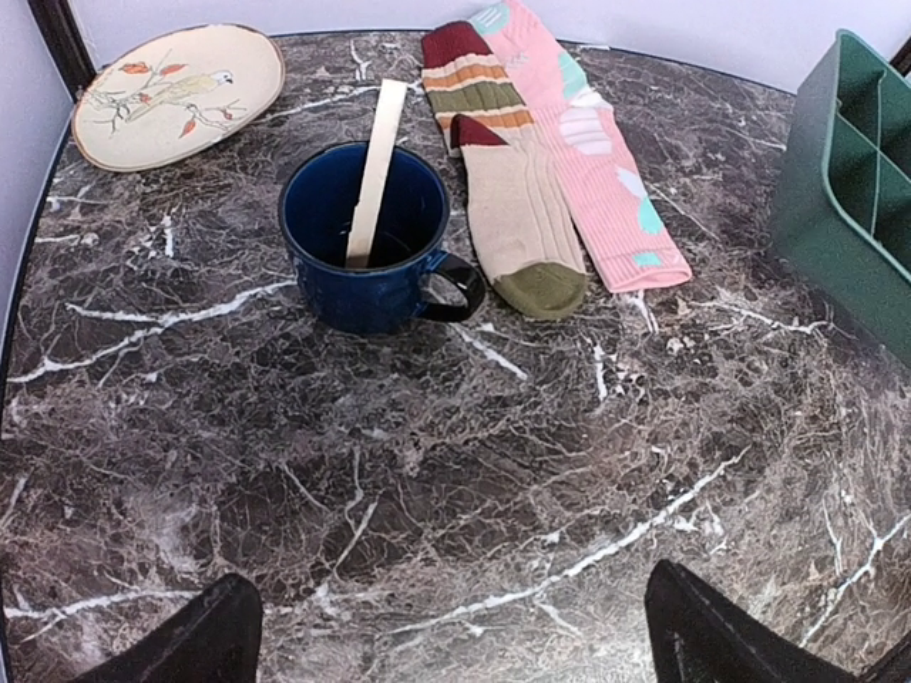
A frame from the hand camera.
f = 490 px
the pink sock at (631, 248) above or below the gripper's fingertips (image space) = above
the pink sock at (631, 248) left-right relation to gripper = right
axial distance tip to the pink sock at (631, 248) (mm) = 290
